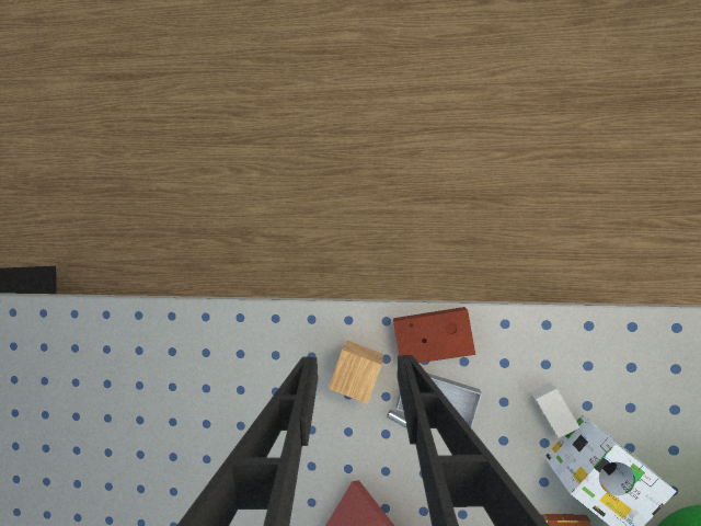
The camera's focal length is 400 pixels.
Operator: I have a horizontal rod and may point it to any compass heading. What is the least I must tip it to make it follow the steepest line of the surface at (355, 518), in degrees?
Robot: roughly 38°
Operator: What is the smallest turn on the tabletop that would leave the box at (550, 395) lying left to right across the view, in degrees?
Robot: roughly 60°
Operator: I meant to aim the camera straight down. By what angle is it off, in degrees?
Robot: roughly 7°
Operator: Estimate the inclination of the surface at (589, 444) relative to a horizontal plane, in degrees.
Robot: roughly 90°
